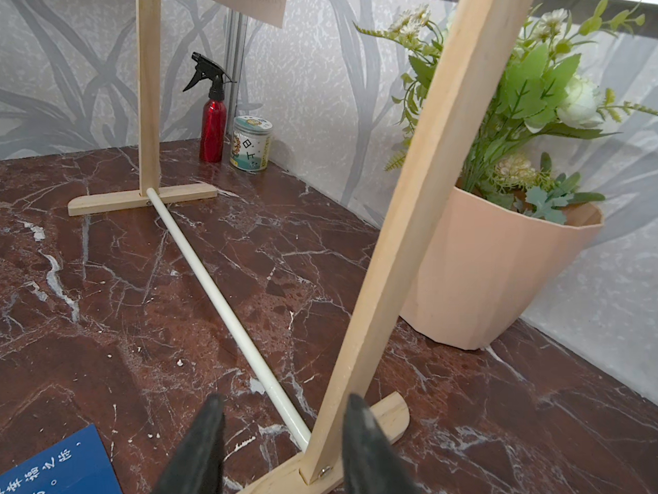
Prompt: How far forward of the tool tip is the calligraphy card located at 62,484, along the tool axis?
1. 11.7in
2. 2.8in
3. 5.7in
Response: 2. 2.8in

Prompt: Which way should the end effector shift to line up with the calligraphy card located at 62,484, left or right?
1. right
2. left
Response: 2. left

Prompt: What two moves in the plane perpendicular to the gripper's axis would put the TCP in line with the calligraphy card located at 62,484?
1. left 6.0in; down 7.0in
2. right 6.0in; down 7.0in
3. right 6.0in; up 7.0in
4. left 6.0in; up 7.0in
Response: 1. left 6.0in; down 7.0in

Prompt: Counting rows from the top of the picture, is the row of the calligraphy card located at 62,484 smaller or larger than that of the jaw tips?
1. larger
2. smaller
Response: 1. larger

